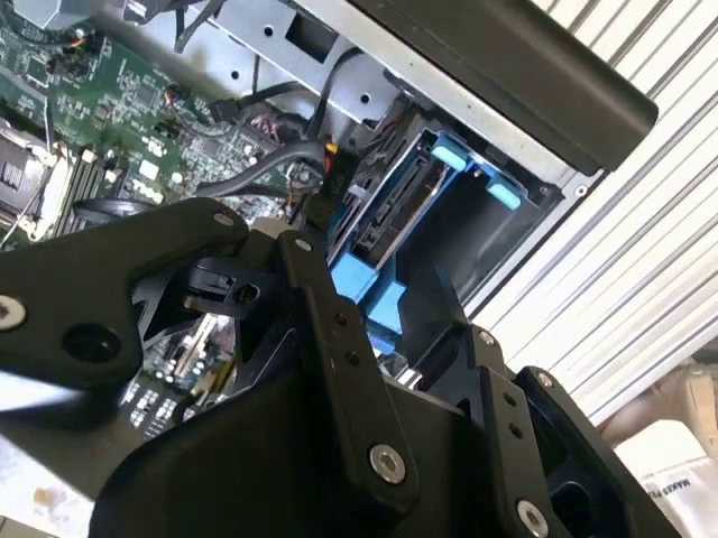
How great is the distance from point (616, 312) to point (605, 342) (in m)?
0.035

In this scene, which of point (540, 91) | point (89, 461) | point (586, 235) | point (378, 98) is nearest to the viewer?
point (89, 461)

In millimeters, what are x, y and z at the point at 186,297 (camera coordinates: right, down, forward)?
(-38, 7, 98)

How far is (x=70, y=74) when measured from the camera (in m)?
0.324

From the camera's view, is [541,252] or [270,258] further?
[541,252]

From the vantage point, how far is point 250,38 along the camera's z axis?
0.236 meters

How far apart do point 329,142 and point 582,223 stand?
8.70 inches

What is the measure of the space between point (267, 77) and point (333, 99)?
9.8cm

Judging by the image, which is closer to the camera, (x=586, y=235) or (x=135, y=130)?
(x=135, y=130)

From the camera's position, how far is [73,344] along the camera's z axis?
62 mm

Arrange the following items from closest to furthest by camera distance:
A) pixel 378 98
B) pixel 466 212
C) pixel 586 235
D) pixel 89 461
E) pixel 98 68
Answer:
pixel 89 461 < pixel 378 98 < pixel 466 212 < pixel 98 68 < pixel 586 235

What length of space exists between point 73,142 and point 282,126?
0.169m

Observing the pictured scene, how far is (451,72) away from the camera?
6.80 inches

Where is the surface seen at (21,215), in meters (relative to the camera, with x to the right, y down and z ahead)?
(-0.288, -0.045, 0.377)

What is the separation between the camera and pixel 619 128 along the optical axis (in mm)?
175

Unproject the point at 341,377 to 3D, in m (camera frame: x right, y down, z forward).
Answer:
(-0.003, 0.018, 0.074)

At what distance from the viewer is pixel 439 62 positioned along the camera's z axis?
17.1 centimetres

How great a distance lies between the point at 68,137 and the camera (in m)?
0.345

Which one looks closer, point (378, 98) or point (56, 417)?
point (56, 417)

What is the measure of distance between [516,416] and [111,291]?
78mm

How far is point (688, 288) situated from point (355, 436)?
442 millimetres

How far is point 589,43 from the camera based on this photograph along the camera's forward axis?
309 mm

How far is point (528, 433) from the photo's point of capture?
0.085 m
